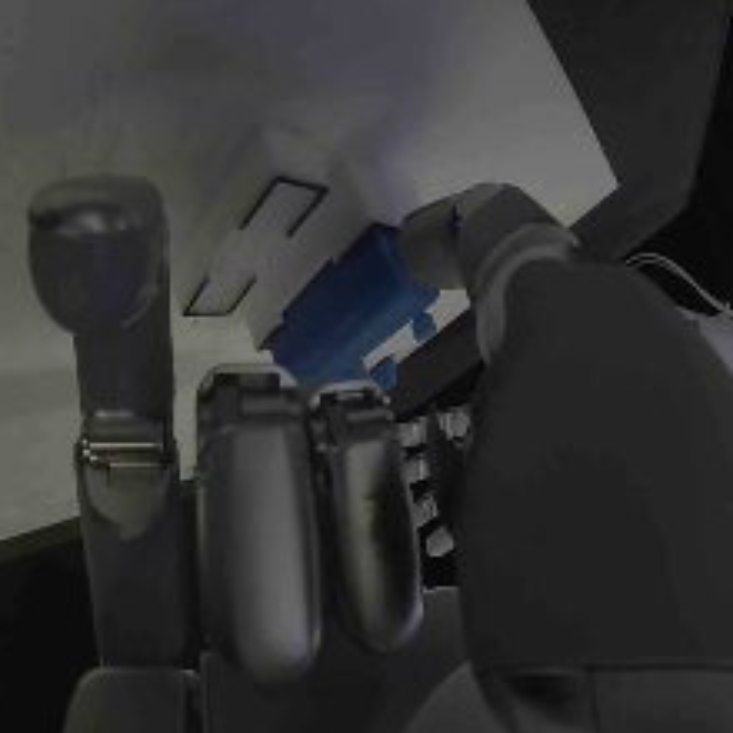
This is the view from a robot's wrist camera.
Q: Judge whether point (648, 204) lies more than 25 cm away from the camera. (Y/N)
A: Y
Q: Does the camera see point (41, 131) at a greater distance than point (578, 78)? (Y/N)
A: N
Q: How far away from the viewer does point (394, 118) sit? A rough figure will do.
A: 13 cm
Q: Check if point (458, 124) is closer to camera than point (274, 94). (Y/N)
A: N
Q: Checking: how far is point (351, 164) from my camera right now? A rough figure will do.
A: 14 cm
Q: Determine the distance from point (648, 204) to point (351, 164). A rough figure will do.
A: 40 cm
